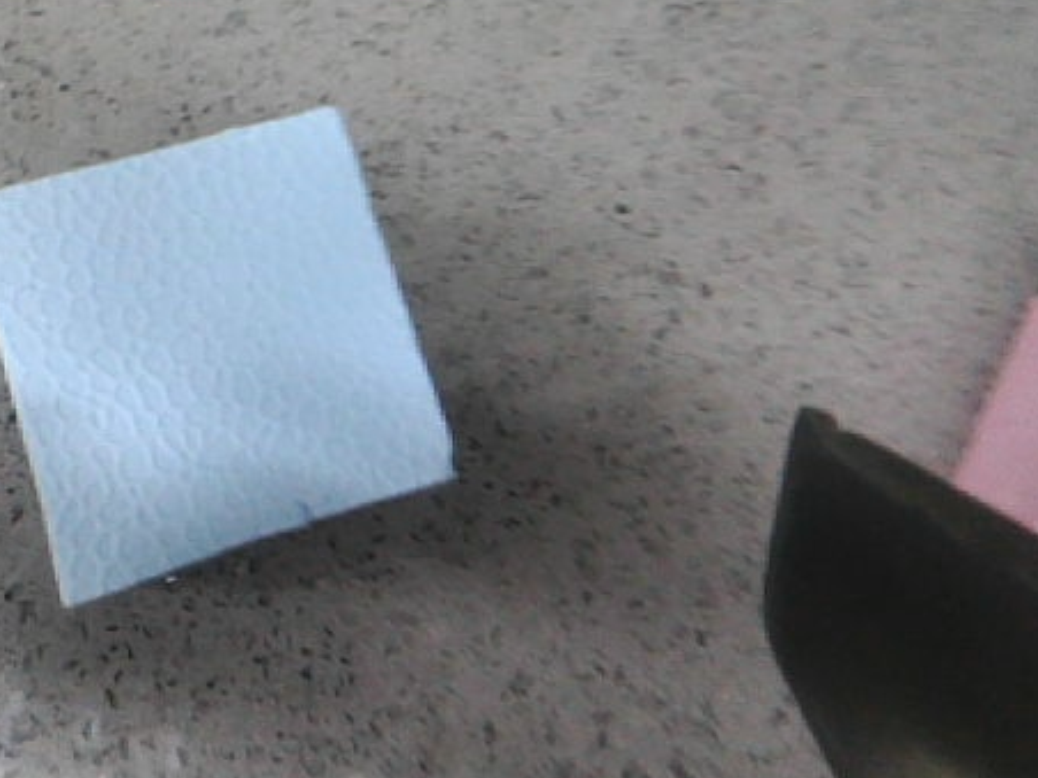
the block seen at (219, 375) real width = 0.057 metres
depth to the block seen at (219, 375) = 0.163 metres
